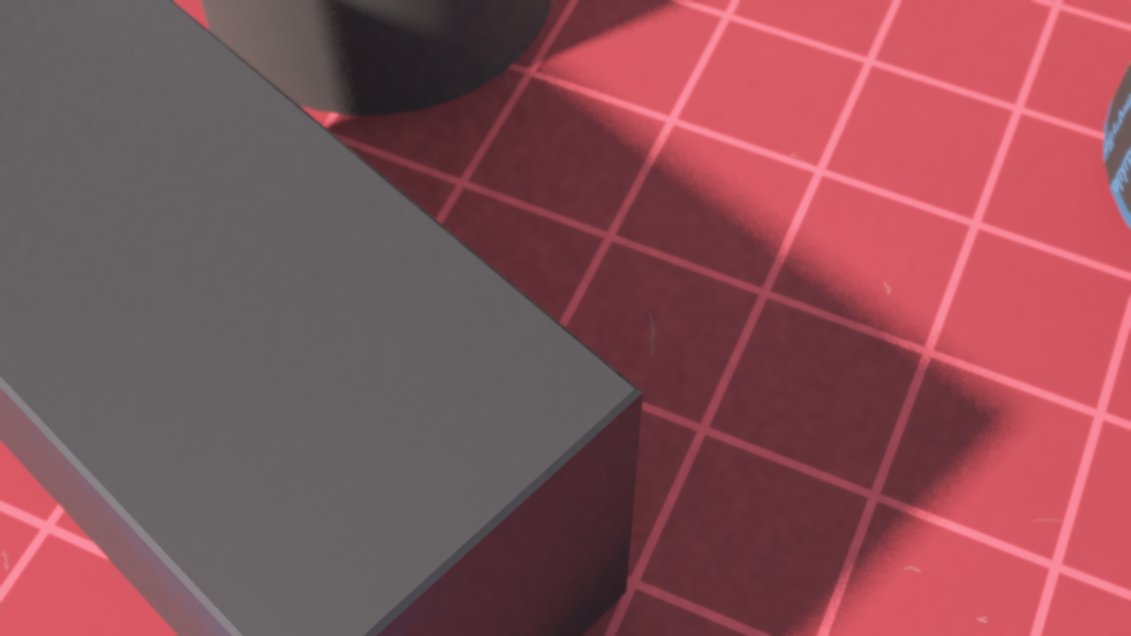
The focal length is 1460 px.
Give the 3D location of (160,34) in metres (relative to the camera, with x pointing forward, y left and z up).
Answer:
(0.216, 0.060, 0.042)

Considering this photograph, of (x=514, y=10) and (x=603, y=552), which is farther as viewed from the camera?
(x=514, y=10)

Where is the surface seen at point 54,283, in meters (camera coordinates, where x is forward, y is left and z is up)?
(0.193, 0.067, 0.004)

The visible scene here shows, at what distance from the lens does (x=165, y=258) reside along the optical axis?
0.639 feet

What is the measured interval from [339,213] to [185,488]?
0.044 meters

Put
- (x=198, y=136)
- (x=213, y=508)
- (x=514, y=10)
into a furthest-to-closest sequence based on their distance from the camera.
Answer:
(x=514, y=10)
(x=198, y=136)
(x=213, y=508)

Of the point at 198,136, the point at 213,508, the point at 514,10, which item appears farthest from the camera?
the point at 514,10

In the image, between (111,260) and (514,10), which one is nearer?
(111,260)

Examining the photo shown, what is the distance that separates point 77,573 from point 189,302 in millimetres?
76

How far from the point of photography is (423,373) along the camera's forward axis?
0.185m

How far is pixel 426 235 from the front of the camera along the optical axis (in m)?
0.197

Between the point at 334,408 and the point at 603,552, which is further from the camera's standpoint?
the point at 603,552

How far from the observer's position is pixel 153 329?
189 mm

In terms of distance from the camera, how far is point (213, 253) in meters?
0.195

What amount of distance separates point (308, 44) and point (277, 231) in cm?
9.4

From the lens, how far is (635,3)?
12.34 inches

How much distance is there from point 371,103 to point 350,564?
0.467 feet

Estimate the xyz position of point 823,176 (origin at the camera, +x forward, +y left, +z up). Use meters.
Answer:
(0.288, -0.051, 0.028)

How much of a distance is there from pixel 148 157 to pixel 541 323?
0.061 m

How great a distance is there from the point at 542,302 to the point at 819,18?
0.092 meters

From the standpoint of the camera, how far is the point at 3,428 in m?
0.230

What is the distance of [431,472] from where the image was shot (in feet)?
0.583

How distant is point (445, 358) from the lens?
186 mm
